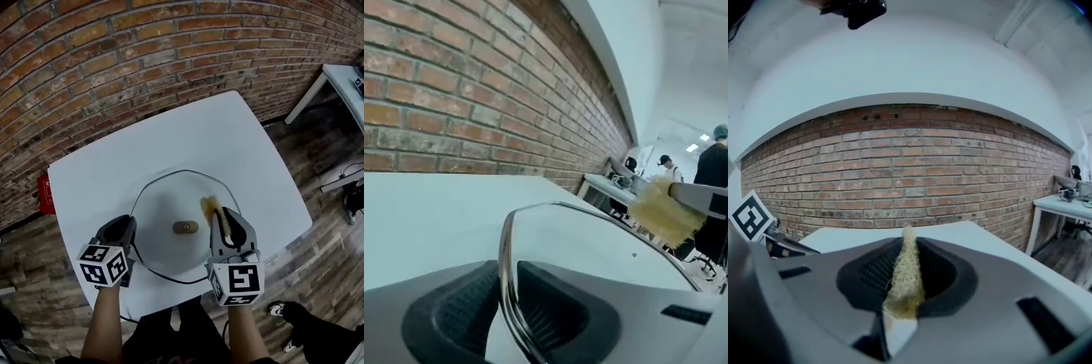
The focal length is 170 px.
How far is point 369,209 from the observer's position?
14.5 centimetres

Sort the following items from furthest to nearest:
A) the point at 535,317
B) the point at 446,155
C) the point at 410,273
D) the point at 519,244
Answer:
the point at 446,155 > the point at 519,244 > the point at 410,273 > the point at 535,317

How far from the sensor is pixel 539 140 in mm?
770

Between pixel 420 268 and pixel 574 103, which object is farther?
pixel 574 103

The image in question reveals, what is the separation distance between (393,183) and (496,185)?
9.74 inches

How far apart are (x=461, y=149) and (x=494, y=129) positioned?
0.453ft

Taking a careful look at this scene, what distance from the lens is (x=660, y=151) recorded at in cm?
413.0

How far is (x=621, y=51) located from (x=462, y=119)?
925 mm

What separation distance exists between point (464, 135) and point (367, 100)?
282mm

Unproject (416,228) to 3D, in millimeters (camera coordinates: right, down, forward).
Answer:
(-166, 63, 170)

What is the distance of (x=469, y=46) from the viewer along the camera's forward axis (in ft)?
1.104

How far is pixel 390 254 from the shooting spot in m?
0.119

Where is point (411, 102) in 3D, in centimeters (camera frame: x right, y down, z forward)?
(-31.3, -19.7, 29.2)

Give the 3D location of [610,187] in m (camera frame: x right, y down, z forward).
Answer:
(0.550, 0.046, 1.414)

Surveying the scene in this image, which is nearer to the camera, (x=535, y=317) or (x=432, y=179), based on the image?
(x=535, y=317)

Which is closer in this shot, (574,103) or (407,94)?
(407,94)

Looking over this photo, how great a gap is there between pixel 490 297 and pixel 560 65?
2.683 ft

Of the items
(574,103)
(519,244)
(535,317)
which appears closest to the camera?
(535,317)

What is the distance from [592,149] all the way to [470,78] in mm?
1178

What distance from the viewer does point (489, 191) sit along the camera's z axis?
14.79 inches

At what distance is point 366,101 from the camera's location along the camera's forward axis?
205 millimetres

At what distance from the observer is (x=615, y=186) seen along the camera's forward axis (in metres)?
1.585

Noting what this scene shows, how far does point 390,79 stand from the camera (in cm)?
22.9
